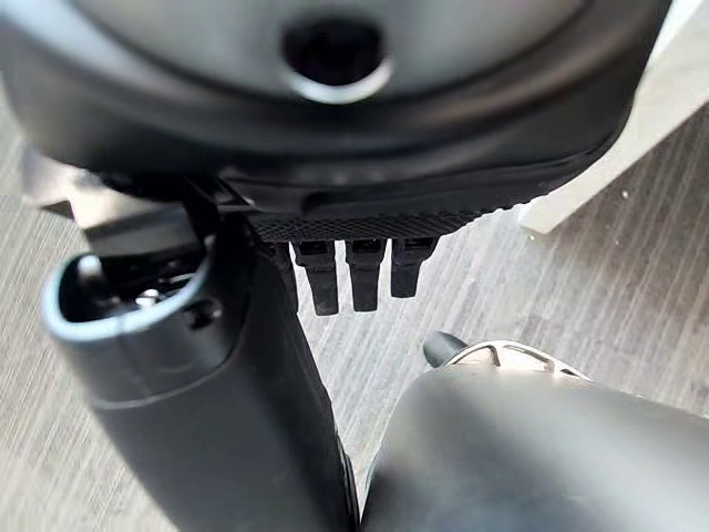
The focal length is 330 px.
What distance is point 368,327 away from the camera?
1.998 feet

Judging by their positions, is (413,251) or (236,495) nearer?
(236,495)

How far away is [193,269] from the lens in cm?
6.2

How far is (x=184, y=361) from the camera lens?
55 millimetres

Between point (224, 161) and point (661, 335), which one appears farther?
point (661, 335)

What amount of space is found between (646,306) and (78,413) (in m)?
1.027

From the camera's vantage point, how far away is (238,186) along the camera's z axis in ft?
0.199

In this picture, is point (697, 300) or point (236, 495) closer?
point (236, 495)

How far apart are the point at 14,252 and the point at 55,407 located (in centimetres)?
34.2

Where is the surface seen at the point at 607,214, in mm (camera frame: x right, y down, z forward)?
(413, -102, 544)

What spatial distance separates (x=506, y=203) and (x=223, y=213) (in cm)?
6.4

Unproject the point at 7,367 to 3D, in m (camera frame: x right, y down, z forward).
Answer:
(-0.740, 0.193, 0.703)

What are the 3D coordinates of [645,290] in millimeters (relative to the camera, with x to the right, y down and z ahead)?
(458, 22, 524)

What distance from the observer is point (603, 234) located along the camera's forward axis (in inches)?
21.36

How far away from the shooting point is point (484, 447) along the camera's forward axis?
11.0 centimetres

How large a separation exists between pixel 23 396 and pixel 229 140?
0.960 metres

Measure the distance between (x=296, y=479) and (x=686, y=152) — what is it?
29.44 inches

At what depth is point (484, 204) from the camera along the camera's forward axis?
0.078m

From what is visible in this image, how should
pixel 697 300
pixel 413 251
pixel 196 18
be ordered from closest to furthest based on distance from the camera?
pixel 196 18, pixel 413 251, pixel 697 300

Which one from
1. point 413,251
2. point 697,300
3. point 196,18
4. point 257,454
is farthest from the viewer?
point 697,300

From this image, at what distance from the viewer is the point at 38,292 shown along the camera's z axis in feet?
2.253

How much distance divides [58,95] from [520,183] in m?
0.080

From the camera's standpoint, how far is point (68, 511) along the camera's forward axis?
641mm
